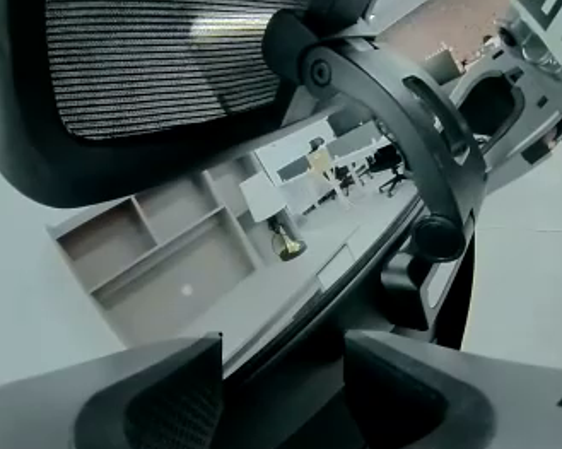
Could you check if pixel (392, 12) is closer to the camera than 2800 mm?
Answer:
no
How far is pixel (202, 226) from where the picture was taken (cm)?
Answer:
~108.1 cm
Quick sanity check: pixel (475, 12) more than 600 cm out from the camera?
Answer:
no
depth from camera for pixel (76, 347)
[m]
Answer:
~0.760 m
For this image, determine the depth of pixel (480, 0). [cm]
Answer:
~285.4 cm
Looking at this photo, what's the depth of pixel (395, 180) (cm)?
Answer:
~348.1 cm
